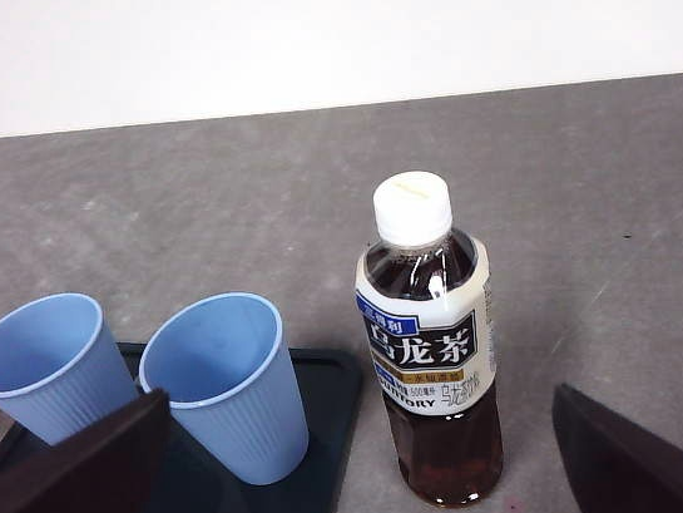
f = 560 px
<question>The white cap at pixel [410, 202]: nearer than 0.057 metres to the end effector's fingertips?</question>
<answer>no</answer>
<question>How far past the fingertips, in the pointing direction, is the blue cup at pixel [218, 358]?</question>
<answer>Roughly 21.5 centimetres.</answer>
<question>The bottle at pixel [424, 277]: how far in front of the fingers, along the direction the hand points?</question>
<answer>The bottle at pixel [424, 277]: 10.4 centimetres.</answer>
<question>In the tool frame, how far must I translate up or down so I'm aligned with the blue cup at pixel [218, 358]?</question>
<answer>It's 11.3 centimetres down.</answer>
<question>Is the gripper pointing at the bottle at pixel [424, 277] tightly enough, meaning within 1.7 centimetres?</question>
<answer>no</answer>
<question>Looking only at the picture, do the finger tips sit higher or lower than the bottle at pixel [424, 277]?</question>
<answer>The finger tips are lower in the picture.</answer>
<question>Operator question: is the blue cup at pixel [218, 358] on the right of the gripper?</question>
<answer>no</answer>
